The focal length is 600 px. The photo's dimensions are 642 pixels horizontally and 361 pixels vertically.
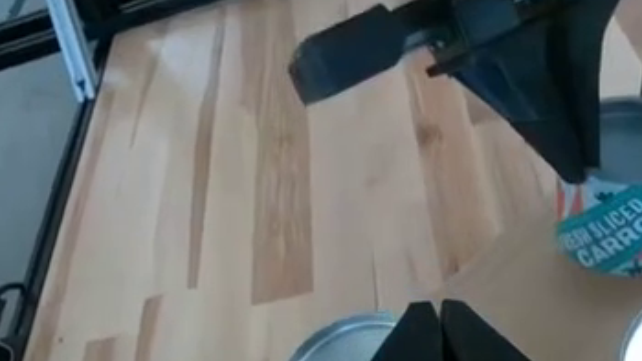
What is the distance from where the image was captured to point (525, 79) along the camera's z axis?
0.764ft

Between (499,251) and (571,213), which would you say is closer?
(571,213)

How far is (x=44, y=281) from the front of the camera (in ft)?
1.646

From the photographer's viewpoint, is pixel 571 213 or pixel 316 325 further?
pixel 316 325

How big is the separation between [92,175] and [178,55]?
16.6cm

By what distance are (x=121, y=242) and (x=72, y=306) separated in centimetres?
6.3

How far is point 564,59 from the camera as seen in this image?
238 mm

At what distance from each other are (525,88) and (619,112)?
7.8 centimetres

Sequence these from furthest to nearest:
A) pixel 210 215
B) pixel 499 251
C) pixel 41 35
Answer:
pixel 41 35, pixel 210 215, pixel 499 251

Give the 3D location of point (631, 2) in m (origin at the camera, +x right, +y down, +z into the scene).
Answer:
(0.257, -0.147, 0.485)

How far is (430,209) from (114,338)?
0.247m

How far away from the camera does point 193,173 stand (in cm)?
52.7

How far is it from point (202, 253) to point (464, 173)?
20.7 cm

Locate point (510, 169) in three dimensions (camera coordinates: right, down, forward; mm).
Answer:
(135, -8, 416)

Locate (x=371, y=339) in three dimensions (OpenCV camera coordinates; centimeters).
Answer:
(1.8, 5.8, 21.2)

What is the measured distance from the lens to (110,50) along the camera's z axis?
2.353 feet

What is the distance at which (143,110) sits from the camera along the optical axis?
61.4 centimetres

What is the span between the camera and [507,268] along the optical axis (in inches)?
12.60

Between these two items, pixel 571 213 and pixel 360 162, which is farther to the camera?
pixel 360 162

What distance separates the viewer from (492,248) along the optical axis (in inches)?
13.07

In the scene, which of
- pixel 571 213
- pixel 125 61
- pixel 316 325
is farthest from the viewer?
pixel 125 61

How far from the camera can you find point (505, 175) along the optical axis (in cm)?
41.4
